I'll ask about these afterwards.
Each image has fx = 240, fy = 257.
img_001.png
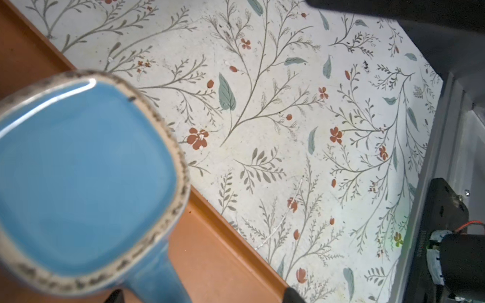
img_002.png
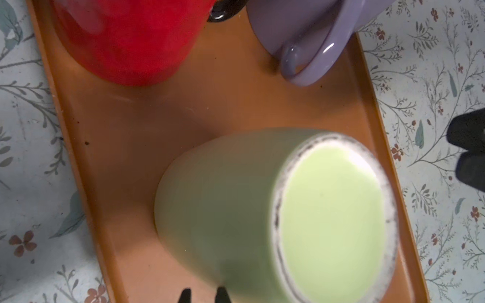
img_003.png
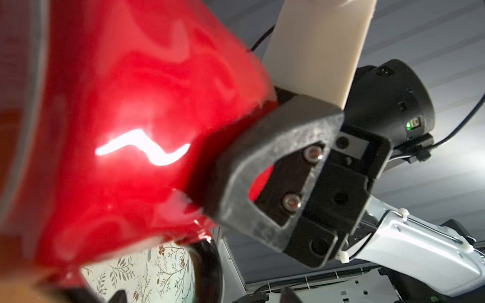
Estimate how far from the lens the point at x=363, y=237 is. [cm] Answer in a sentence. I'd say 26.0 cm.
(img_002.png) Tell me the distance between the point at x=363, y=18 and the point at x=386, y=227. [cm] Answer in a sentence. I'd say 14.1 cm.
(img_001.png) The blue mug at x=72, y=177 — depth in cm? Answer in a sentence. It's about 5.6 cm away.
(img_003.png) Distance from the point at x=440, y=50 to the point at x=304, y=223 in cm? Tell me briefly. ~62.0 cm
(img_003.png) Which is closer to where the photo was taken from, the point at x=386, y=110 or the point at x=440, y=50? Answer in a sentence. The point at x=386, y=110 is closest.
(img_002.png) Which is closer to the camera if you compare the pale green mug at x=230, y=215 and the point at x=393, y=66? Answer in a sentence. The pale green mug at x=230, y=215 is in front.
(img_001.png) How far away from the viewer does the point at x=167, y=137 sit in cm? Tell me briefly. Looks like 7.3 cm.
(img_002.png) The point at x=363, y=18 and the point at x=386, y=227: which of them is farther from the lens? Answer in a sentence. That's the point at x=363, y=18.
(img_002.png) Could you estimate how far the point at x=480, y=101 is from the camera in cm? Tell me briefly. Around 41.5 cm.
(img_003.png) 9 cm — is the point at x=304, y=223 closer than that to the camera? no
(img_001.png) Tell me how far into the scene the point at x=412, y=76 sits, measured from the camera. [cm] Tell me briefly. Around 40.5 cm.
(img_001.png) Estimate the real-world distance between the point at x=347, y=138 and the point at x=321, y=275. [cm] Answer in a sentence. It comes to 14.1 cm.
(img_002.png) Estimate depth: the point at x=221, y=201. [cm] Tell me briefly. Roughly 8.9 cm.
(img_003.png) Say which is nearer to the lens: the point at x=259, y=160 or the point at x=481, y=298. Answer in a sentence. The point at x=259, y=160 sits closer.
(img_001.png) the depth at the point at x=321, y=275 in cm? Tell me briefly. About 23.1 cm.
